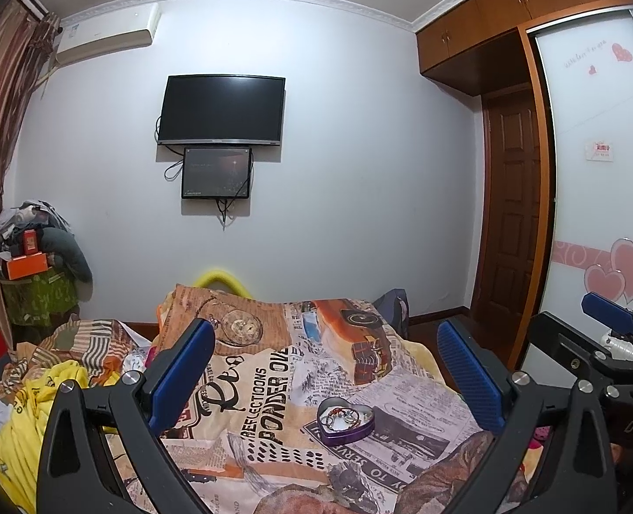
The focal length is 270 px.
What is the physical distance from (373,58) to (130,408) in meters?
2.13

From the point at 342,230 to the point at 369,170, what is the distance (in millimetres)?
442

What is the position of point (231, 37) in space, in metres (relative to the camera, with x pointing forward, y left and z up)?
(1.236, 0.566, 1.400)

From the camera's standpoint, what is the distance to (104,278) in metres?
1.31

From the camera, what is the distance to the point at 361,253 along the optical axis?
5.854ft

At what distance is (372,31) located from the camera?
1.47 metres

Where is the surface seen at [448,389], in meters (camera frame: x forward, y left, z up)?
(0.485, -0.283, -0.293)

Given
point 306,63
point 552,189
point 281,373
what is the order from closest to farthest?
1. point 281,373
2. point 552,189
3. point 306,63

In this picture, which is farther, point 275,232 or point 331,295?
point 331,295

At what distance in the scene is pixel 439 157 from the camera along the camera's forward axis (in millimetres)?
1830

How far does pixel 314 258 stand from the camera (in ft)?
5.56

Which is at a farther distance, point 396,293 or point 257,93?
point 396,293

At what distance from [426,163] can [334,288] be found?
45.31 inches

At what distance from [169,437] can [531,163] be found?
234.0cm

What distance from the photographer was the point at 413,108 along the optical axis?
168.9 cm

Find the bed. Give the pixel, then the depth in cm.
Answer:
(247, 383), 48.7 cm

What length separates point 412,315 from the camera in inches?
80.74

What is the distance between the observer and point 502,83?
139.4cm
